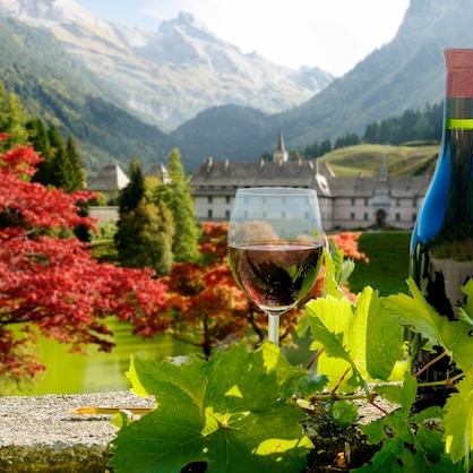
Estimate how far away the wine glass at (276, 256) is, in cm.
122.9
